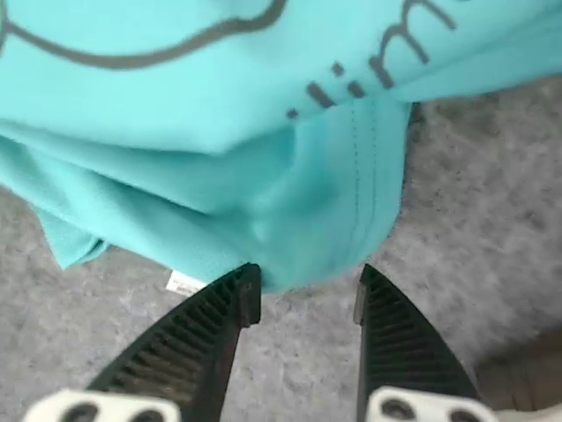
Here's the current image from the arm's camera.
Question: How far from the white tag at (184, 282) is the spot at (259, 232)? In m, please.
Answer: ~0.044 m.

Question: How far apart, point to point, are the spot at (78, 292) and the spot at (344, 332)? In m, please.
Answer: ~0.111 m.

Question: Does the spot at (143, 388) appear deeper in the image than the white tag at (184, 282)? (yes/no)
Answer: No.

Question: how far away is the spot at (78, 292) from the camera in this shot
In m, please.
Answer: ~0.164 m.

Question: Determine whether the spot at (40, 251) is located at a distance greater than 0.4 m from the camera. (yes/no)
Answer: No.

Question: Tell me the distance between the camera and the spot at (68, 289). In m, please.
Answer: ~0.164 m.

